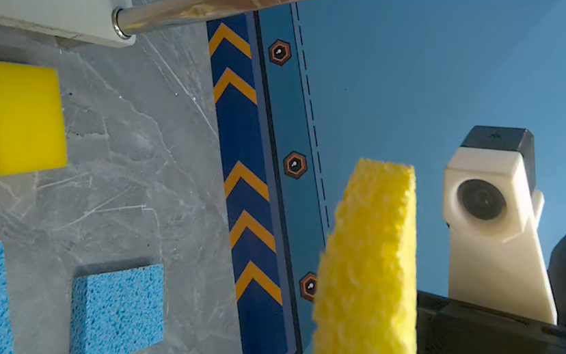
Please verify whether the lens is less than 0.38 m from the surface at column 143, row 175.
no

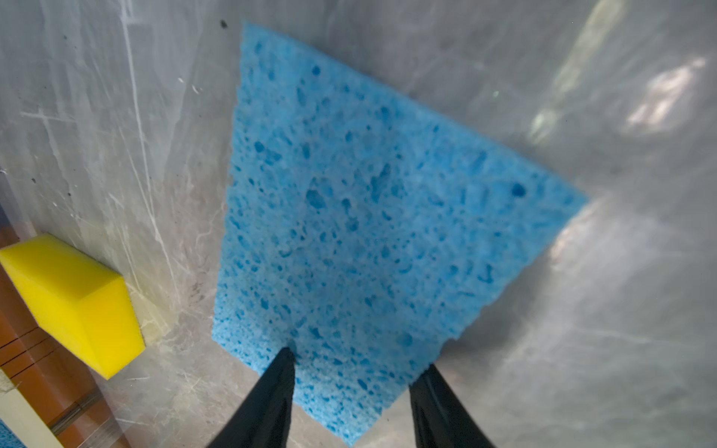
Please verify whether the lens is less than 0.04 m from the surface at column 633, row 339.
no

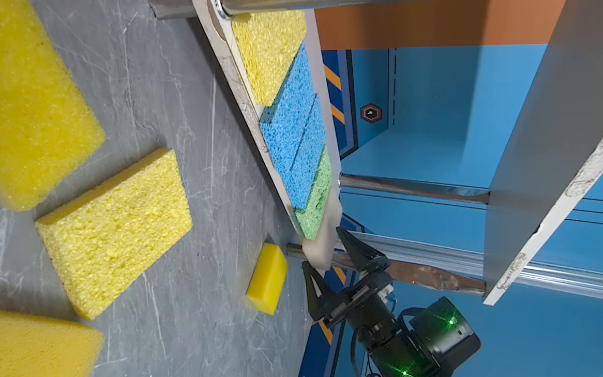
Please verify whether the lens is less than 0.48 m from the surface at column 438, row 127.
no

